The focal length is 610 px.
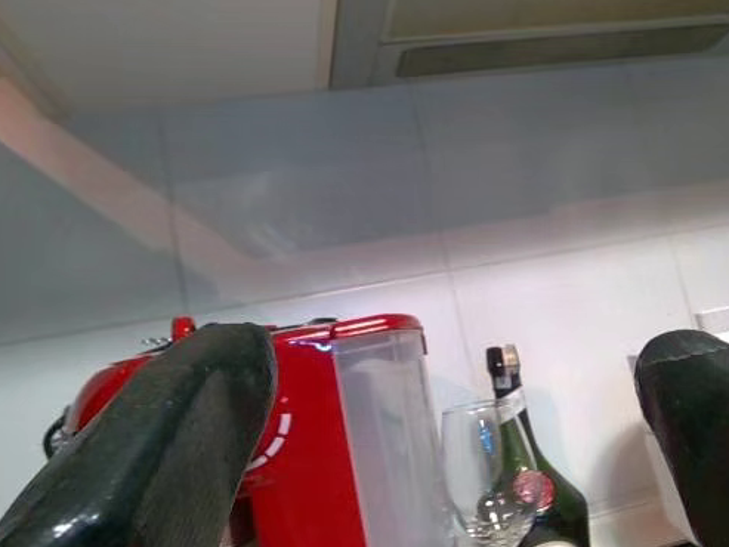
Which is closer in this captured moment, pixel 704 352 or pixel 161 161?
pixel 704 352

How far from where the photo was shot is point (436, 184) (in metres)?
0.716

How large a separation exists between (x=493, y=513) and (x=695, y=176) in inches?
21.63

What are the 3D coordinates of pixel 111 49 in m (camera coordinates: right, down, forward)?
(-0.233, -0.208, 0.580)

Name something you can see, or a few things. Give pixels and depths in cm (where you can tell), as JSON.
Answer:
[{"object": "red coffee machine", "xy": [331, 482], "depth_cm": 40.3}, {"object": "dark bottle", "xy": [538, 528], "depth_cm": 51.5}, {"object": "tiled wall", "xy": [377, 215]}, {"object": "wine glass", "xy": [493, 503]}]

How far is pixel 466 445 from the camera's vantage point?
56.0 cm

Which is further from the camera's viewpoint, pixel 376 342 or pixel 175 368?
pixel 376 342

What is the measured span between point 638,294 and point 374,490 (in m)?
0.472

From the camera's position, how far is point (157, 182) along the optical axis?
26.39 inches

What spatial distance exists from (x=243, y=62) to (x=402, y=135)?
199 mm

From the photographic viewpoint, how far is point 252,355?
3.60 inches

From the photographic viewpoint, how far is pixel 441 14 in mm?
601

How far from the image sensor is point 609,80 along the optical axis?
2.604 ft

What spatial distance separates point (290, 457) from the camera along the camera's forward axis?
0.403 metres

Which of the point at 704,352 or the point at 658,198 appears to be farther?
the point at 658,198

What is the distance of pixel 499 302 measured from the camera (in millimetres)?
690

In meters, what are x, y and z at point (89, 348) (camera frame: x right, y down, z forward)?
(-0.277, 0.076, 0.628)

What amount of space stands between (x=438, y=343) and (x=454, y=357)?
2.4 centimetres
